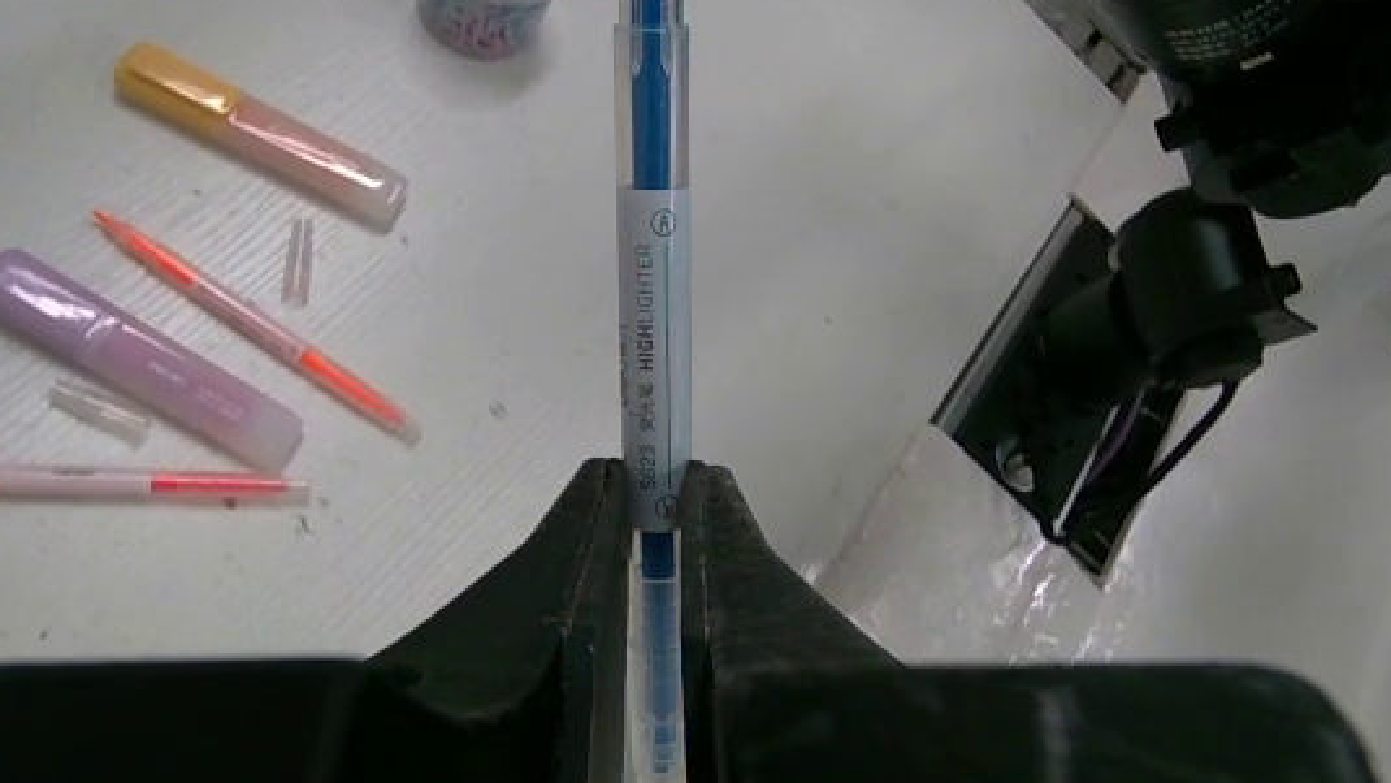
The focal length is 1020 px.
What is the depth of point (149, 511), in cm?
35.9
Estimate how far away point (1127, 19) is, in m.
0.240
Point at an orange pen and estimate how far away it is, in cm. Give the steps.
Pixel: (162, 264)
Opposite edges: (94, 217), (421, 435)
Apparent size = sqrt((421 - 94)**2 + (435 - 217)**2) = 393 px
Real size ~ 14.7 cm
Depth = focal length * real size / apparent size = 1020 * 14.7 / 393 = 38.2 cm
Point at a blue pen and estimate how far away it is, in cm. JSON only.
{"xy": [653, 232], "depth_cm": 13.3}
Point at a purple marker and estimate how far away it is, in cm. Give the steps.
Pixel: (29, 297)
Opposite edges: (121, 389), (154, 330)
Apparent size = sqrt((154 - 121)**2 + (389 - 330)**2) = 68 px
Real size ~ 2.4 cm
Depth = focal length * real size / apparent size = 1020 * 2.4 / 68 = 36.0 cm
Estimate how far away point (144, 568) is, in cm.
35.2
